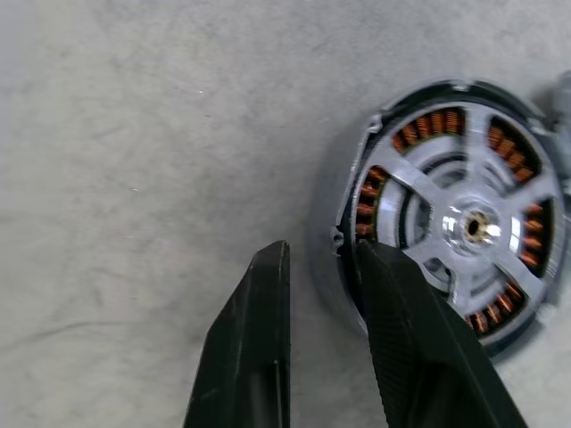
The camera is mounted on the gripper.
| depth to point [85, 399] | 0.095 m |
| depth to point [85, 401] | 0.095 m |
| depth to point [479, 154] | 0.107 m |
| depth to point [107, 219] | 0.101 m |
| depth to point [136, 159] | 0.105 m |
